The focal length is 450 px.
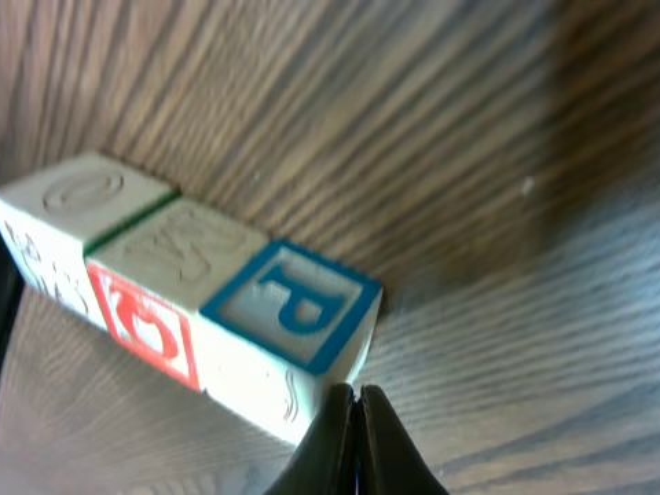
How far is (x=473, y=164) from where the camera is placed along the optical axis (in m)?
0.076

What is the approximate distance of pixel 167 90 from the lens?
0.103 metres

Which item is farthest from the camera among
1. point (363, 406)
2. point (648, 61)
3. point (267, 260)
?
point (267, 260)

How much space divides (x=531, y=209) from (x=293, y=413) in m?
0.064

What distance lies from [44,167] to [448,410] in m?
0.146

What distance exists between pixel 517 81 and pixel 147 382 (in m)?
0.208

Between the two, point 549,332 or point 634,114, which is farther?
point 549,332

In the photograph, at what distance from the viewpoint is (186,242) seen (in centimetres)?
10.9

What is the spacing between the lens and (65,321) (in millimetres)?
221

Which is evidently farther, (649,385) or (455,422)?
(455,422)

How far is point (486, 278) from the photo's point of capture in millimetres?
88

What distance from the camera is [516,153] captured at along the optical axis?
7.2 centimetres

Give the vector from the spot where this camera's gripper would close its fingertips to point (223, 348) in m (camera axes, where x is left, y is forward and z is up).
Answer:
(0.028, 0.002, 0.013)

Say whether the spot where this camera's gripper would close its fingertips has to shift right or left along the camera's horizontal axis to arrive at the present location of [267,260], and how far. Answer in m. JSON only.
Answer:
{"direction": "left", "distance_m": 0.020}

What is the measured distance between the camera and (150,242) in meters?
0.108

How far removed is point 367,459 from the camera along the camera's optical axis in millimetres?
65

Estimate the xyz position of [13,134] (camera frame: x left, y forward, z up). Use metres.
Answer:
(0.101, 0.147, 0.036)

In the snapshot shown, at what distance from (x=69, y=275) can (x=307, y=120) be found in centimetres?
7.2

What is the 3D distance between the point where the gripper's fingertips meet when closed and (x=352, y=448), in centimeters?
2.1

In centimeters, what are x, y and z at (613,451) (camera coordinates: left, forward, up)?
(-6.4, 9.7, -4.6)

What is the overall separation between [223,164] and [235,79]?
0.073 feet

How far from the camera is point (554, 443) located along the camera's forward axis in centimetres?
10.5

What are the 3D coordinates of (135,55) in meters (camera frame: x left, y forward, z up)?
(0.043, 0.102, 0.043)

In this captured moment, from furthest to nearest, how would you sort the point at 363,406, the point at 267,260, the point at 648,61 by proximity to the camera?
the point at 267,260, the point at 363,406, the point at 648,61

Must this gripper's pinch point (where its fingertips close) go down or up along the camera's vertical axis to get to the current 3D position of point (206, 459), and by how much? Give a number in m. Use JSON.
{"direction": "down", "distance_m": 0.077}

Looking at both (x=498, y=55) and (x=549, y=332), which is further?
(x=549, y=332)
